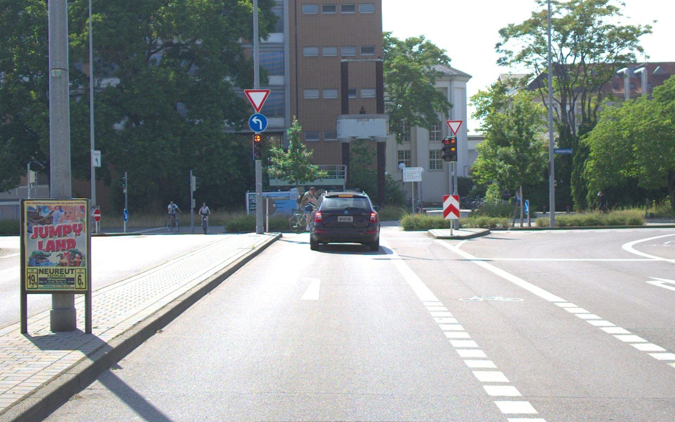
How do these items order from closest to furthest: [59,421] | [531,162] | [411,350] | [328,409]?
[59,421] → [328,409] → [411,350] → [531,162]

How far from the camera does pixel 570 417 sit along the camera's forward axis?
836cm

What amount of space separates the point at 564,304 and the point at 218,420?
354 inches

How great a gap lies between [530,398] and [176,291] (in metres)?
7.86

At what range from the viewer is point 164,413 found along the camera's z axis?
823cm

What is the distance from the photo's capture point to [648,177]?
258 ft

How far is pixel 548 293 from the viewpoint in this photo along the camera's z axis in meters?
18.1

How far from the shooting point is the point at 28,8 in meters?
74.7

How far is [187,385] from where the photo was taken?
366 inches

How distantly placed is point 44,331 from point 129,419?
386 cm

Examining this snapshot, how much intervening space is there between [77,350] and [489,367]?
355cm

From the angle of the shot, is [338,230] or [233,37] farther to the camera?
[233,37]

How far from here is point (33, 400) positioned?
26.2ft

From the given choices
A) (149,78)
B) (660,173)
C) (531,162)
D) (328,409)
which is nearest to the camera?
(328,409)

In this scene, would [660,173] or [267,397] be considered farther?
[660,173]

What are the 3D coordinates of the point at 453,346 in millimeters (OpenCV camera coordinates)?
(1140, 1330, 11928)

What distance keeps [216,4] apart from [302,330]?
65.7 meters

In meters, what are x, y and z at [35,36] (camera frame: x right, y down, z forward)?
(-18.70, -10.73, 74.87)

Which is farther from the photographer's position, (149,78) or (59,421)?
(149,78)

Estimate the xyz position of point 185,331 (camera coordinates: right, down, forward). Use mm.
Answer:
(-1614, 1271, 12815)

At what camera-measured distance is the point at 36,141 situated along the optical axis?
3006 inches

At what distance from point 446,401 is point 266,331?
426 centimetres

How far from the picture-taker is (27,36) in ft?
246
